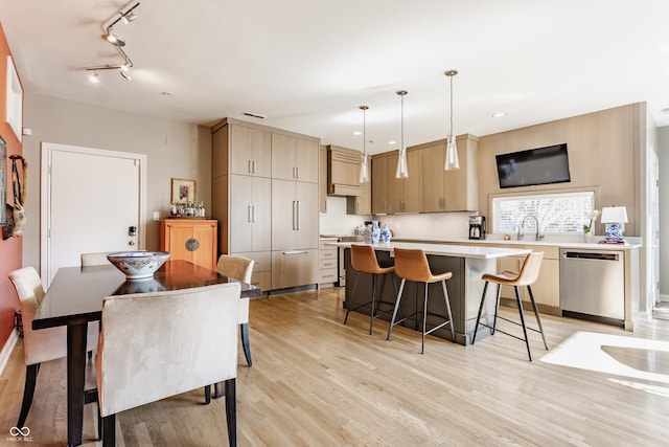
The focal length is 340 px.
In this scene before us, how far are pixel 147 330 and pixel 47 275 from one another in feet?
11.4

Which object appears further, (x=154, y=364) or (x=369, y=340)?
(x=369, y=340)

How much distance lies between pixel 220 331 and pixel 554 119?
4.91 m

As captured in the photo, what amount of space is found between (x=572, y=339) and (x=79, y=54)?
5094mm

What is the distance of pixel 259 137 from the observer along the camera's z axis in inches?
193

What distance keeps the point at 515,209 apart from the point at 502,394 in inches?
142

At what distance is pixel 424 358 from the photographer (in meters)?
2.73

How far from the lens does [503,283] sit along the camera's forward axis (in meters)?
2.81

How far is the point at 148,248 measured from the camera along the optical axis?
14.5ft

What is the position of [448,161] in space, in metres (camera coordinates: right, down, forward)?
(1.08, -0.58, 3.22)

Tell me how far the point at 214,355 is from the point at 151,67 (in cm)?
281

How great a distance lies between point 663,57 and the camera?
113 inches

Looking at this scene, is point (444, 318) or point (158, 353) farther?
point (444, 318)

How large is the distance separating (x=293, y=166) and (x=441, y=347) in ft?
11.2

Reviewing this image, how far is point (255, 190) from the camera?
4.86 m

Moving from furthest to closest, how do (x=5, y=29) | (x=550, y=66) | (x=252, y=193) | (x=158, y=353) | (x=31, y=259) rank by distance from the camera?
1. (x=252, y=193)
2. (x=31, y=259)
3. (x=550, y=66)
4. (x=5, y=29)
5. (x=158, y=353)

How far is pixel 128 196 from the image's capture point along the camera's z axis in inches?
169

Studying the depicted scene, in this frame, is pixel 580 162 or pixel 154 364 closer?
pixel 154 364

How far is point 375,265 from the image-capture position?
3375mm

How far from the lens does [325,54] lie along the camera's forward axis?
289 centimetres

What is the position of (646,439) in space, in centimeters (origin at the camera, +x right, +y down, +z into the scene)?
(157, 108, 171)

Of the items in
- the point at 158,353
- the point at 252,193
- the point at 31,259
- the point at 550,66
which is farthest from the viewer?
the point at 252,193

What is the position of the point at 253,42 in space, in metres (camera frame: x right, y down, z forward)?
(-0.64, -1.44, 2.70)
